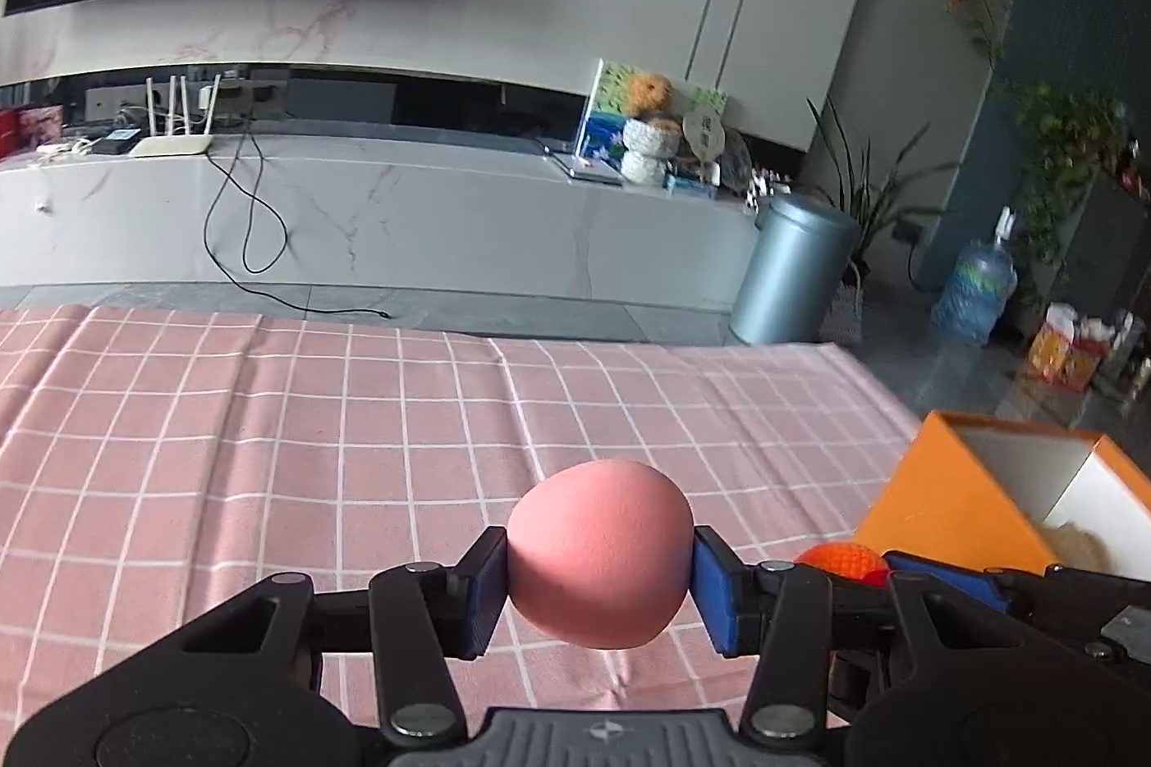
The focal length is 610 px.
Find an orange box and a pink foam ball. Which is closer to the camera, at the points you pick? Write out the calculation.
Orange box: pixel (974, 486), depth ≈ 24.7 cm
Pink foam ball: pixel (600, 538), depth ≈ 12.0 cm
Comparison: 12.0 < 24.7
Closer to the camera: pink foam ball
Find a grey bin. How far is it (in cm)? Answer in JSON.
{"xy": [805, 242], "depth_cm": 141.0}
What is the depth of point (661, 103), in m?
1.453
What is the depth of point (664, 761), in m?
0.052
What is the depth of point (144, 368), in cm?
34.0
